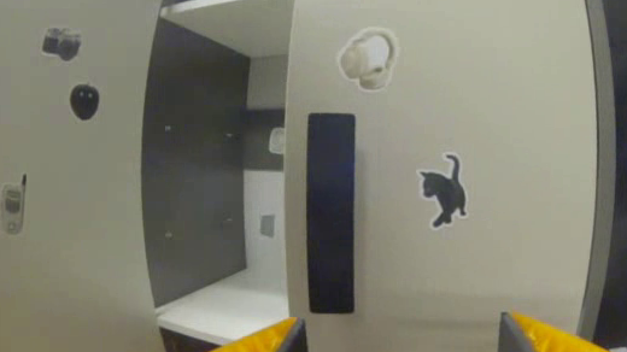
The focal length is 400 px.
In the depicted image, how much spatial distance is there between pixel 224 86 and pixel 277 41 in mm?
124

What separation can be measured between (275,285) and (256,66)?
15.64 inches

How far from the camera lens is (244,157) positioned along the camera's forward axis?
0.630 m

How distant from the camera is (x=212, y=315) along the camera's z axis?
18.53 inches

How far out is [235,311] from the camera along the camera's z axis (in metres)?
0.478

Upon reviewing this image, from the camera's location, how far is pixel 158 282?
50.9 cm

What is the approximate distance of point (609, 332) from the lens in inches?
23.31

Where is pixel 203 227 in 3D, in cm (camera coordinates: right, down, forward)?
(-18.0, 9.3, 60.1)

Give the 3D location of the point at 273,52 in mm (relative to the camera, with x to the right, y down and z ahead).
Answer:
(-72, -225, 598)

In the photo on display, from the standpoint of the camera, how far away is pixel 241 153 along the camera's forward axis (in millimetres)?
632

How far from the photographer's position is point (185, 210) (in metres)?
0.564

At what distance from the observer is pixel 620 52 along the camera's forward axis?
535 millimetres

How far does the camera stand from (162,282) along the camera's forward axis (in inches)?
20.25

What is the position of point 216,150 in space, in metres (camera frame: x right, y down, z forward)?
(-0.160, -0.046, 0.616)
